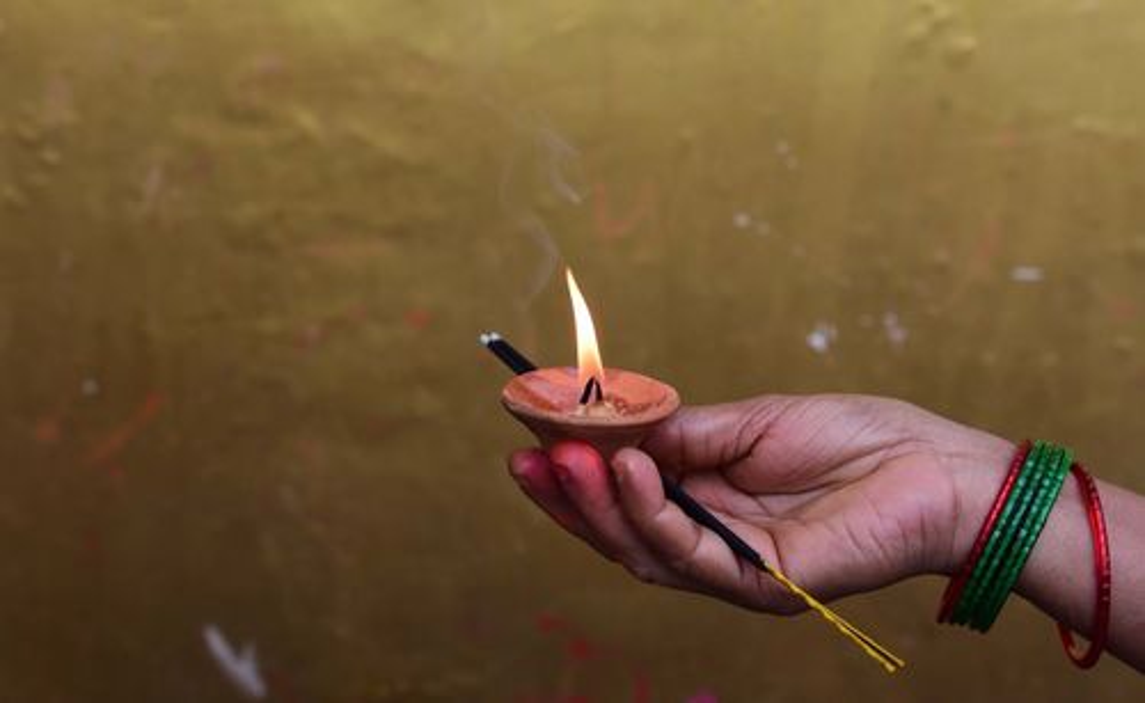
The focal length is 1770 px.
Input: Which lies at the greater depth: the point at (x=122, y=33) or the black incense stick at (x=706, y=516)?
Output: the point at (x=122, y=33)
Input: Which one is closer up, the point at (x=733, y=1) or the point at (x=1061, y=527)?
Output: the point at (x=1061, y=527)
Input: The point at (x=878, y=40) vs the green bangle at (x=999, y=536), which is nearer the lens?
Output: the green bangle at (x=999, y=536)
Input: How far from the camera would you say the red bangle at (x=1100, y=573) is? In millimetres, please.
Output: 555 millimetres
